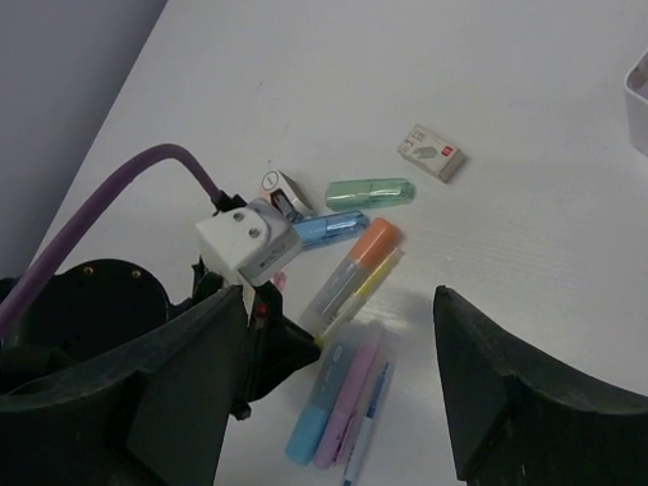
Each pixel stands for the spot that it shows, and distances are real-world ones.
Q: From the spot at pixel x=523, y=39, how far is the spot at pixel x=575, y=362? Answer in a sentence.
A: The direct distance between the spot at pixel x=523, y=39 and the spot at pixel x=575, y=362 works out to 28.5 cm.
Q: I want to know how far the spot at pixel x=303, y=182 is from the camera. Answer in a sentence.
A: The spot at pixel x=303, y=182 has a depth from the camera of 51.6 cm.
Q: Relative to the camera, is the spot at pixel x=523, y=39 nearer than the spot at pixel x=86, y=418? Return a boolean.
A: False
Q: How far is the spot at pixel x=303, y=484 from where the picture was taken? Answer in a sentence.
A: The camera is separated from the spot at pixel x=303, y=484 by 40.4 cm.
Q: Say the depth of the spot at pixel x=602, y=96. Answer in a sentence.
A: Along the camera's viewing axis, the spot at pixel x=602, y=96 is 37.8 cm out.
